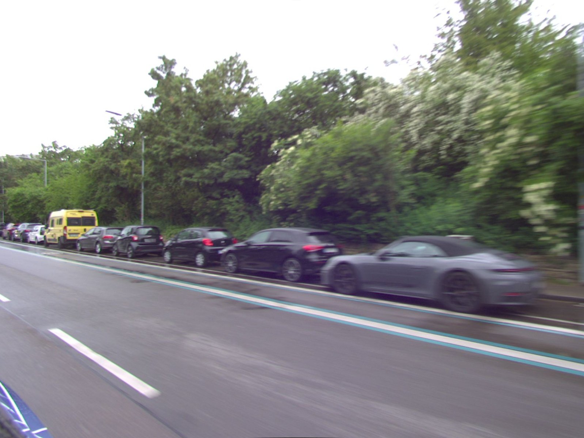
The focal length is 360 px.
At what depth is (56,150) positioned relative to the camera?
5552 cm

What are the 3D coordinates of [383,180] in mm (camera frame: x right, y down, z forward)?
(3048, -1232, 12026)

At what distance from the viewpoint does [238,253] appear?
37.7 ft

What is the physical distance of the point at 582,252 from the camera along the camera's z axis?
8.70m

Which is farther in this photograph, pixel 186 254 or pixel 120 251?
pixel 120 251

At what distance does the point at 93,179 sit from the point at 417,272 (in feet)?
104

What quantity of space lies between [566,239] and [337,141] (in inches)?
305

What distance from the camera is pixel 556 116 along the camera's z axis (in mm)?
7871

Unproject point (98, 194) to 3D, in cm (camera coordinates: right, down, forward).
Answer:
(-1489, -184, 2827)

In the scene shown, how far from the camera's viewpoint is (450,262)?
6.45 m

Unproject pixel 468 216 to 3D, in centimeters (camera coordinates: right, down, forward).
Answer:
(519, -8, 1060)

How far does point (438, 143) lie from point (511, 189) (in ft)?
16.5

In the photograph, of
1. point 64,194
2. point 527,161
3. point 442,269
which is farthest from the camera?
point 64,194

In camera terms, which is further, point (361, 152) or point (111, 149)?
point (111, 149)

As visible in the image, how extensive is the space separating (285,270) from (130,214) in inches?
929

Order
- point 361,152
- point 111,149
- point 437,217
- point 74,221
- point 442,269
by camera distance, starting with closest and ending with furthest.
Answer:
point 442,269 → point 437,217 → point 361,152 → point 74,221 → point 111,149

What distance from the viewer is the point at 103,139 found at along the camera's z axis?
28.2m

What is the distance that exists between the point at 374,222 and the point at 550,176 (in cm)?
596

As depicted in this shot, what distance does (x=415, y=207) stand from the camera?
1187cm

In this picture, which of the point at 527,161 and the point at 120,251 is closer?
the point at 527,161

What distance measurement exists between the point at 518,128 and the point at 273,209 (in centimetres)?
969

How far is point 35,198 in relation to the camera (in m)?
36.9

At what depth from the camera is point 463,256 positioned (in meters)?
6.35
